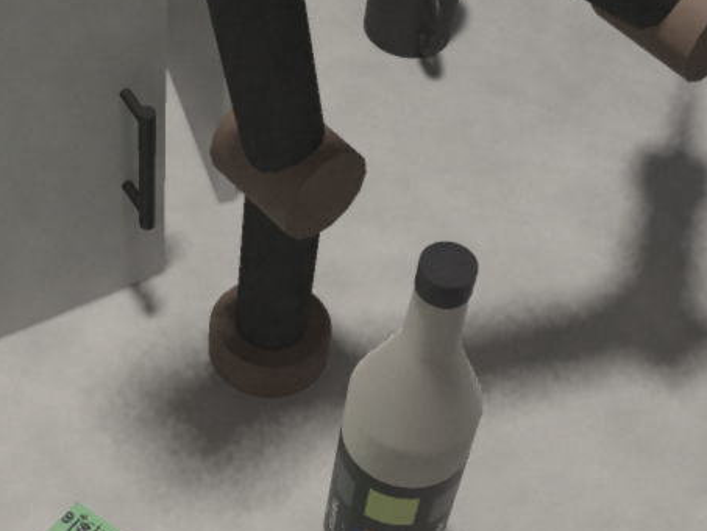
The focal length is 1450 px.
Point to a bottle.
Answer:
(405, 442)

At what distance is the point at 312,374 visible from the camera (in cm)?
101.6

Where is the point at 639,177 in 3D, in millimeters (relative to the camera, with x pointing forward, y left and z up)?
(1201, -236, 73)

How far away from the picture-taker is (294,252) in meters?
0.925

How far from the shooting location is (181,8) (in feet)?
3.674

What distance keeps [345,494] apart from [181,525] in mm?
152

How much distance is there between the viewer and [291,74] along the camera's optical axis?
0.787 meters

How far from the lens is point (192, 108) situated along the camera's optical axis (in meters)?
1.152

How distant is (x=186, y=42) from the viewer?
3.700 ft

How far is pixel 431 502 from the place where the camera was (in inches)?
32.63

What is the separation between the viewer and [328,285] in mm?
1091

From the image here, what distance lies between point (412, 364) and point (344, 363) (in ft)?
0.950

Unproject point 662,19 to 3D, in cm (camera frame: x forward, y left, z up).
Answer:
(80.9, -17.2, 13.7)
